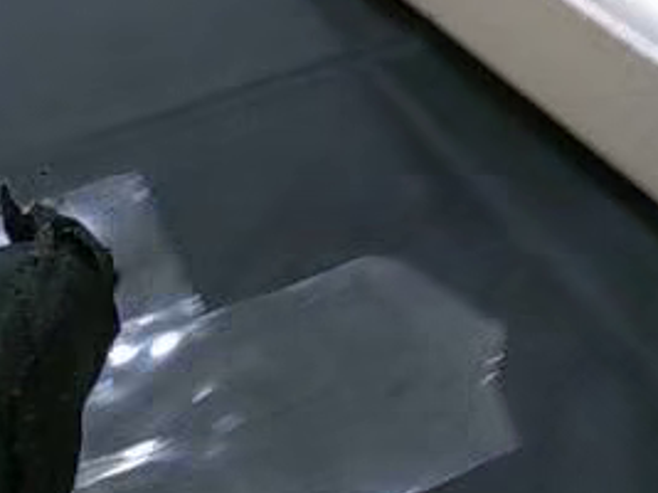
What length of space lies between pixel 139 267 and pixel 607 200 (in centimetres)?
11.4

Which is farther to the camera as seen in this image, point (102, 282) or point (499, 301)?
point (499, 301)

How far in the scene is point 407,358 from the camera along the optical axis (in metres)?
0.215

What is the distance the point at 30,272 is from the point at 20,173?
6.72 inches

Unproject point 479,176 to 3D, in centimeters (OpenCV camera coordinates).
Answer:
(3.8, -1.8, 25.1)

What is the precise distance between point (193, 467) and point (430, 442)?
0.046m

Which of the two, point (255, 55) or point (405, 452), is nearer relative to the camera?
point (405, 452)

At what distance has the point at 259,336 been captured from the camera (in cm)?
21.8

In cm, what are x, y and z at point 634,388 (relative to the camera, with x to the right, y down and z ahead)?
(6.3, 2.9, 21.0)

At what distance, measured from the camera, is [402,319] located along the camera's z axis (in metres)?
0.221

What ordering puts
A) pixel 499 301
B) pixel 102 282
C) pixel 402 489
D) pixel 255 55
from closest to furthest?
1. pixel 102 282
2. pixel 402 489
3. pixel 499 301
4. pixel 255 55

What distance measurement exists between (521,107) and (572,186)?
33mm

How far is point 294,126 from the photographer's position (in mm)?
265

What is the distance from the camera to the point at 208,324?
22.1 cm

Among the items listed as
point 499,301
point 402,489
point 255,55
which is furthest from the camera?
point 255,55

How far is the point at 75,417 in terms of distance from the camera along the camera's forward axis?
9.6 centimetres

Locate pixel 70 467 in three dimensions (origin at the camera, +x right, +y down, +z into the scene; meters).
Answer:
(-0.023, 0.020, 0.095)

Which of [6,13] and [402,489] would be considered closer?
[402,489]

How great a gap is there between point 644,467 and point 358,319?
0.214ft

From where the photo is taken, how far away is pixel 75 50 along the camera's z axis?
0.287 m

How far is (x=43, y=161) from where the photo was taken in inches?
10.05

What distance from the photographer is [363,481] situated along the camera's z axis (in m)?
0.196

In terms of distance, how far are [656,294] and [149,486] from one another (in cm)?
11.7
